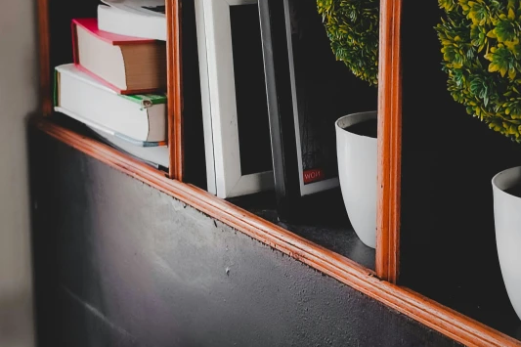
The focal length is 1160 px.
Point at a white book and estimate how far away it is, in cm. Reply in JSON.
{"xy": [109, 106], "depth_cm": 120.2}
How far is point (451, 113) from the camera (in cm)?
90.8
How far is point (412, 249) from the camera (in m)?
0.894
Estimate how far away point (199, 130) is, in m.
1.124
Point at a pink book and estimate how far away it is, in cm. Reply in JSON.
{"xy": [121, 53], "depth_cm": 115.4}
